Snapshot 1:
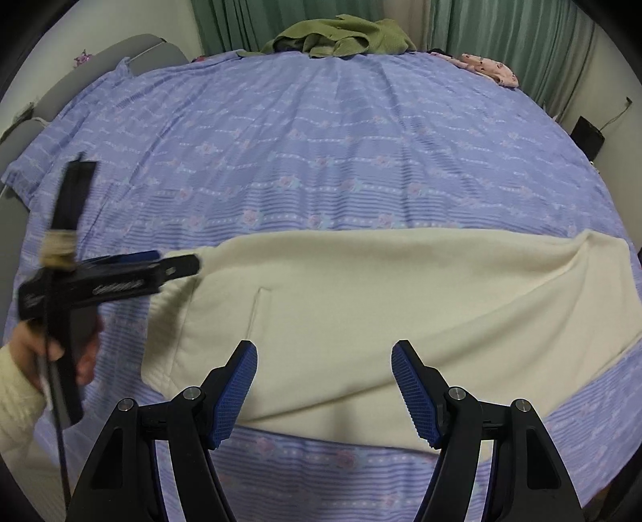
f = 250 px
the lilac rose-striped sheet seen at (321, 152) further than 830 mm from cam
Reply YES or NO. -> NO
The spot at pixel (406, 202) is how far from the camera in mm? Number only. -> 290
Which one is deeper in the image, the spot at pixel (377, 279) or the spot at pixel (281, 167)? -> spot at pixel (281, 167)
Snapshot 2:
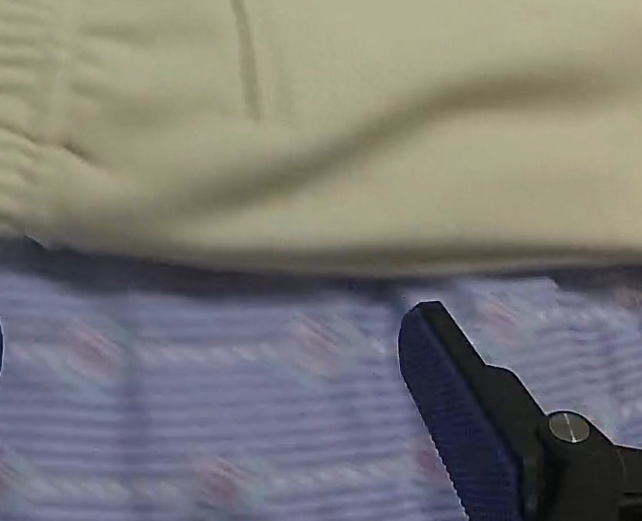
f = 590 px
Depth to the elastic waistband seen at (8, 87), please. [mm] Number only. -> 187
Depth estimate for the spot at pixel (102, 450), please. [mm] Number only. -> 199
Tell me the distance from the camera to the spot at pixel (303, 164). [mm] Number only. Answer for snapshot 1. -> 326
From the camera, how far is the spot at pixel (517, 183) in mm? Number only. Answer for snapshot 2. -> 250
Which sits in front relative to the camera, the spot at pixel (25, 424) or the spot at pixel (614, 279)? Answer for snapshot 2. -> spot at pixel (25, 424)
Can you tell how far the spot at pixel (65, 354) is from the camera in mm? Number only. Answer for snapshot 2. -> 206
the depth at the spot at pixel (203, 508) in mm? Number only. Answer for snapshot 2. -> 203
